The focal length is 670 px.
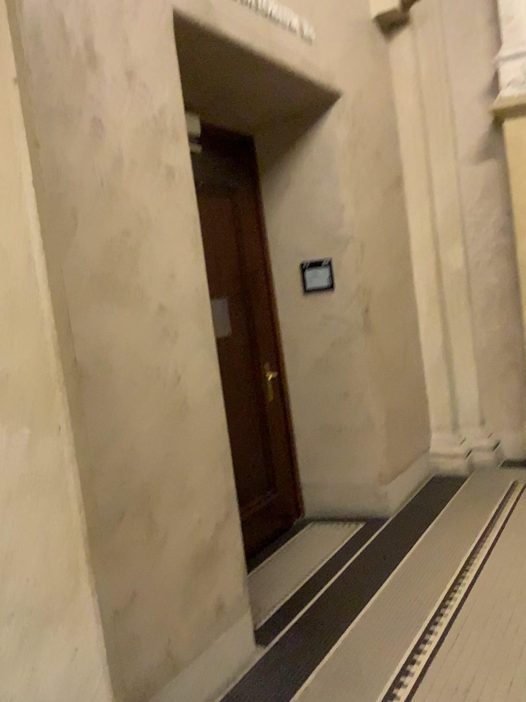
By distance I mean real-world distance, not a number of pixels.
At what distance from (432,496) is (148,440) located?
9.05ft

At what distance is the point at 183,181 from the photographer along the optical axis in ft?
8.74

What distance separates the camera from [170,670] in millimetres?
2381

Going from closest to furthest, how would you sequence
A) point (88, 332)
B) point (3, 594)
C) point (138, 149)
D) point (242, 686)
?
point (3, 594)
point (88, 332)
point (138, 149)
point (242, 686)

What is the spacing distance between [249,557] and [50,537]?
2.49 m

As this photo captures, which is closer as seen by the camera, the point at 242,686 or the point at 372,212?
the point at 242,686

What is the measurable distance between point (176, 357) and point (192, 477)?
464 mm

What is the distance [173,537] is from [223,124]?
2546 mm

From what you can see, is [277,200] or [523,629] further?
[277,200]

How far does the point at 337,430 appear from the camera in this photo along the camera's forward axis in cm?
439

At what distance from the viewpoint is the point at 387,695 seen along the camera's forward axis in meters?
2.43

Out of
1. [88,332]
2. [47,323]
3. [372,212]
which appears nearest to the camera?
[47,323]

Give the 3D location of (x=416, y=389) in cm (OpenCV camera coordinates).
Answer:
(112, 28, 491)

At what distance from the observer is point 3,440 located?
1421mm

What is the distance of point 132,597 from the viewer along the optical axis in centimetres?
224

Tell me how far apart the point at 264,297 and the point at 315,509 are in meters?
1.47

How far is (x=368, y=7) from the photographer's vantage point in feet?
15.5

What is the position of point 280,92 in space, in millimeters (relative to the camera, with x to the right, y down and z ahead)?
(100, -1464, 3804)

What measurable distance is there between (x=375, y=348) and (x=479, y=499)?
3.91 feet

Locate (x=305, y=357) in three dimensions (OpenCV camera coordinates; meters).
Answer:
(0.28, 0.05, 4.41)

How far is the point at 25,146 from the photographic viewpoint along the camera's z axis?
160 centimetres

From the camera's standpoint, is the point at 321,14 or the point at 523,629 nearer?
the point at 523,629

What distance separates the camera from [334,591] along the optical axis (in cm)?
332
